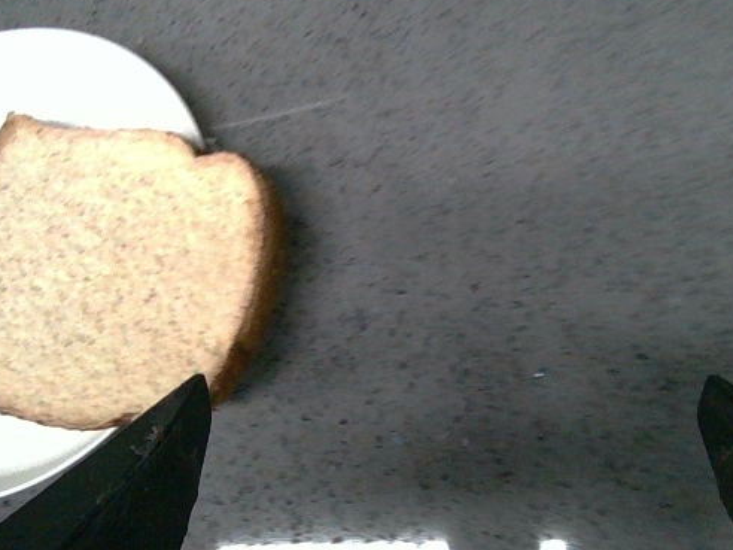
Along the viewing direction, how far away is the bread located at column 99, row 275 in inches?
8.1 in
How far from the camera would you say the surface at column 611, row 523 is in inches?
7.2 in
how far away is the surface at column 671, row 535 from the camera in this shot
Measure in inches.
7.1 in
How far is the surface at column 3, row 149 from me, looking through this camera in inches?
9.4 in
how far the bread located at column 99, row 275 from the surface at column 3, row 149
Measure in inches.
3.1 in
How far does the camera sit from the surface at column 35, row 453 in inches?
8.5 in
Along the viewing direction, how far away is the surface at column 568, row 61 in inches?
8.8 in
